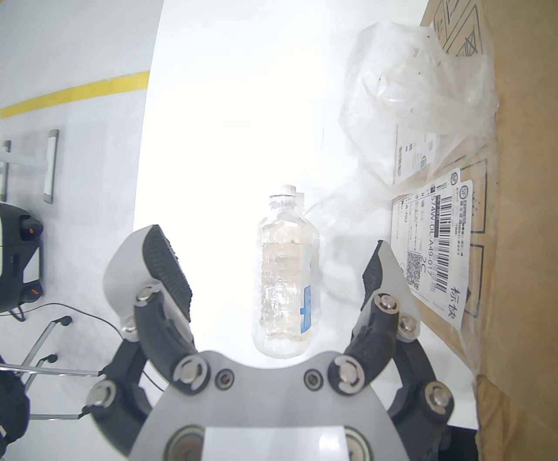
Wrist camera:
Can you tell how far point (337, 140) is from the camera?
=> 24.4 centimetres
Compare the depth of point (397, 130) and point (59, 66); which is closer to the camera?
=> Point (397, 130)
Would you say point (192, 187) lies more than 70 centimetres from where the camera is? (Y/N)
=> N
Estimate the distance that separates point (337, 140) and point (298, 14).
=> 17.7 centimetres
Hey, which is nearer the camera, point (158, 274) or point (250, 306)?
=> Point (158, 274)
